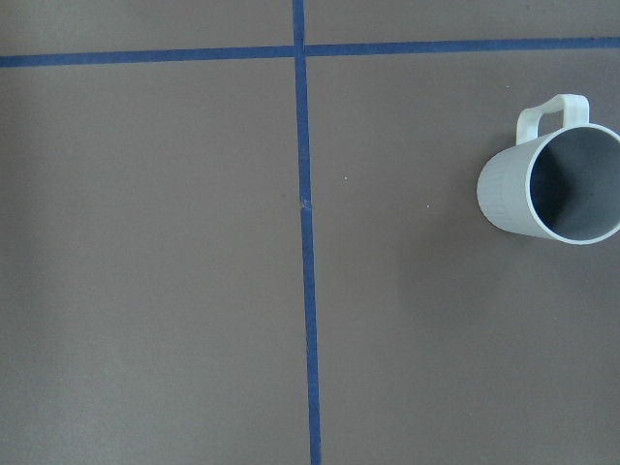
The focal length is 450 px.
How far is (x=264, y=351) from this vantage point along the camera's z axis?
0.407m

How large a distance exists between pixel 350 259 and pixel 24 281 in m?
0.290

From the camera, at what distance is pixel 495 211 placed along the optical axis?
1.229ft

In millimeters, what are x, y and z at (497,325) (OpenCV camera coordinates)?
(170, 83, 411)

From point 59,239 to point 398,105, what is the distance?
1.058 ft

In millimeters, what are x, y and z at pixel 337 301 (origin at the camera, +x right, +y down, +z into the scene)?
(24, 60, 407)

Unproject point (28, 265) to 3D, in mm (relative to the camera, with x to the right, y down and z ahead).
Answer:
(-250, 27, 398)

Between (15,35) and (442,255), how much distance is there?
422mm

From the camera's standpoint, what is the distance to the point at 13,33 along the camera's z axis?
0.388m

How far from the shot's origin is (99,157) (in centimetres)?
39.5

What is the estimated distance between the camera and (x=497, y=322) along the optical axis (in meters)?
0.411

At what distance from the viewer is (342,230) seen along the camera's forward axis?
0.403 metres

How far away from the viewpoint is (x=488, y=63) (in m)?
0.399

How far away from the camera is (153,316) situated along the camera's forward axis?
403 mm

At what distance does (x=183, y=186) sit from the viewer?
0.398 metres

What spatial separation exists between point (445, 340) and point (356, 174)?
0.561 feet

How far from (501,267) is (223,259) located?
25.1 cm

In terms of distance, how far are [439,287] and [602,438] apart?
21.2cm
